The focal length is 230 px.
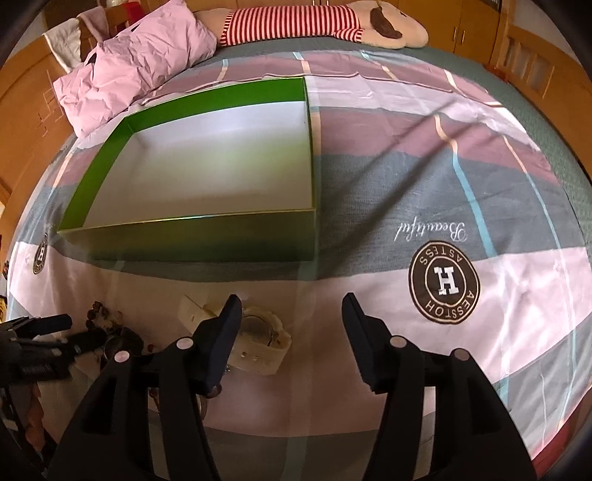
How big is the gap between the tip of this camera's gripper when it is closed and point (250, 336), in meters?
0.036

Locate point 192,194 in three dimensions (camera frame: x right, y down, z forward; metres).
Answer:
(-0.115, -0.054, 0.241)

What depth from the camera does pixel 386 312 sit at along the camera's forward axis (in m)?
0.168

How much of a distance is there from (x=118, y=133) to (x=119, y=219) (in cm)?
13.6

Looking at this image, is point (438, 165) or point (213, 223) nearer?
point (213, 223)

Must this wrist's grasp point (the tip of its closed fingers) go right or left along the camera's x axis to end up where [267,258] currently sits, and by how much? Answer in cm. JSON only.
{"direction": "left", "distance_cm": 2.2}

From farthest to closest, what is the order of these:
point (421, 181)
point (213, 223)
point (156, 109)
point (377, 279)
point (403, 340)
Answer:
point (156, 109) > point (421, 181) > point (377, 279) > point (213, 223) > point (403, 340)

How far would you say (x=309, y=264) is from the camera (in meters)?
0.188

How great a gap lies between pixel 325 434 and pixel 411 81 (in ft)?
2.054

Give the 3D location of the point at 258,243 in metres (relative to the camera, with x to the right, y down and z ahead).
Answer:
(-0.024, 0.001, 0.165)

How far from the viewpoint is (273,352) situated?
12.7cm

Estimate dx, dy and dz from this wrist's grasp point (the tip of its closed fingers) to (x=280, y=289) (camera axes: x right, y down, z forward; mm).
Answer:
(-10, 2, 49)

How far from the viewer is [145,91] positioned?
1.451 ft

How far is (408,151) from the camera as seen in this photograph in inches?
9.76

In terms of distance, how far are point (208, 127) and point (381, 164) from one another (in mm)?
239

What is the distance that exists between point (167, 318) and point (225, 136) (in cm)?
24.4

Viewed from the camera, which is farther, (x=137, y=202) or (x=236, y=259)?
(x=137, y=202)

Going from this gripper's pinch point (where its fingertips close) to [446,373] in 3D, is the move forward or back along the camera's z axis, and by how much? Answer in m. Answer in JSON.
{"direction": "back", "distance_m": 0.072}

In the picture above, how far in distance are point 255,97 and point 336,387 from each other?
0.320 metres

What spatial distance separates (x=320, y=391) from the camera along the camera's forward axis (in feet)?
0.471

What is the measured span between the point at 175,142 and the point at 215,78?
0.896ft

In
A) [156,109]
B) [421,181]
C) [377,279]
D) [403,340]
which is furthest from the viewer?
[156,109]

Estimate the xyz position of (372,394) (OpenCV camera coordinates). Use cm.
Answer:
(6.2, 11.7, 13.8)

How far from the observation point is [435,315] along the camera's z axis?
160 millimetres

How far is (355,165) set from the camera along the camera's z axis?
24.4cm

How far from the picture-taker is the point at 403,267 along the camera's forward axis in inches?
7.25

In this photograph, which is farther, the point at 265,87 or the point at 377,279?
the point at 265,87
